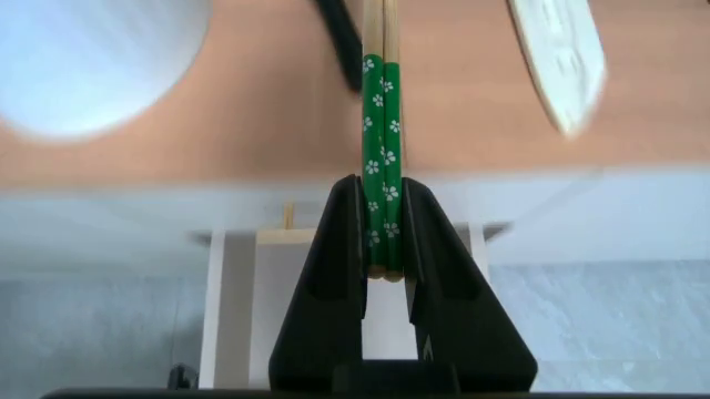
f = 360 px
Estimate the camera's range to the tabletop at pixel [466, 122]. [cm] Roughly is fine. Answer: Roughly 21 centimeters
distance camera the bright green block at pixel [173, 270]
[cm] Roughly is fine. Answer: Not in the image
